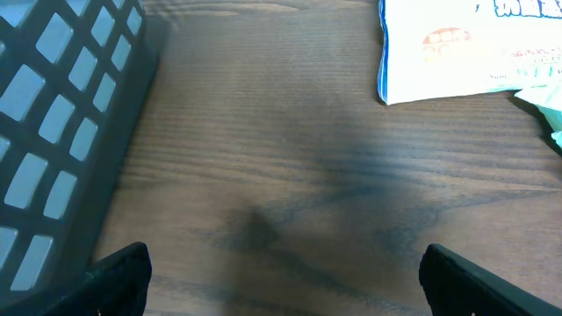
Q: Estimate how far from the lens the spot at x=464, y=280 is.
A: 7.2 cm from the camera.
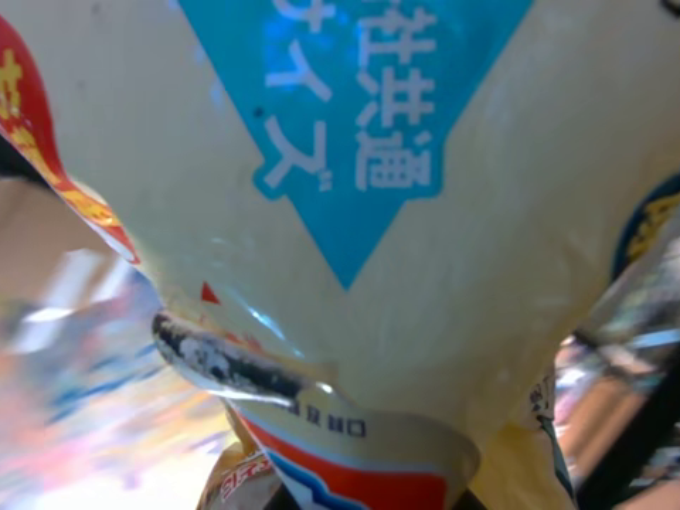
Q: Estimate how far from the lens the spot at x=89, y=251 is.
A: 85.0 cm from the camera.
